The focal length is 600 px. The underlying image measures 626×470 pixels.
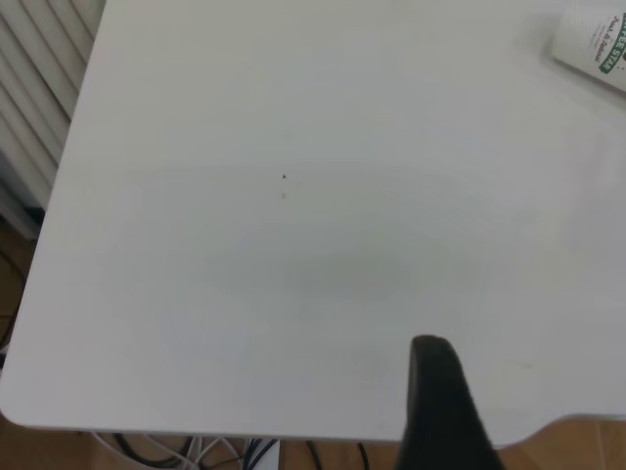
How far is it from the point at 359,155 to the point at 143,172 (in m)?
0.199

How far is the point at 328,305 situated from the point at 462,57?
0.972ft

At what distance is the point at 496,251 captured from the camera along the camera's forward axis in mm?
508

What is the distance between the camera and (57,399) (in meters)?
0.461

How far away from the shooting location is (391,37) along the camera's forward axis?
61.7cm

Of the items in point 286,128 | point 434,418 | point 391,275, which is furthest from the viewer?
point 286,128

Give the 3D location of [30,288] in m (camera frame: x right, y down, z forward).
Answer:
(-0.240, 0.038, 0.504)

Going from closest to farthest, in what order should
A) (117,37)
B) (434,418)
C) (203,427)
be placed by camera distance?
(434,418) → (203,427) → (117,37)

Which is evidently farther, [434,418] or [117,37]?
[117,37]

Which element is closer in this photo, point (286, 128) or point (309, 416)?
point (309, 416)

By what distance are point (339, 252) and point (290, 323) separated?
2.99 inches

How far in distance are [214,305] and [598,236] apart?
1.074 feet

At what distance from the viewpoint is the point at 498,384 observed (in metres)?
0.459

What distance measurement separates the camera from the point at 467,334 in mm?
477

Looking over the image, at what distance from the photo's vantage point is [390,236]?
0.517 meters

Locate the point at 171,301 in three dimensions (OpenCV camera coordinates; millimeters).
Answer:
(-122, 49, 495)

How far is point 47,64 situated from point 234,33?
16.40 inches

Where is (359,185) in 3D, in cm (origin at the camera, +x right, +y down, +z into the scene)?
(3.6, -5.1, 54.0)

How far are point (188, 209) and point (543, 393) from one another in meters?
0.329

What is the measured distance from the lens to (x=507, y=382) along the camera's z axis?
46.0cm

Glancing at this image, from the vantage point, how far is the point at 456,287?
1.622 ft

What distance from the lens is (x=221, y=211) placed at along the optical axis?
1.746 feet
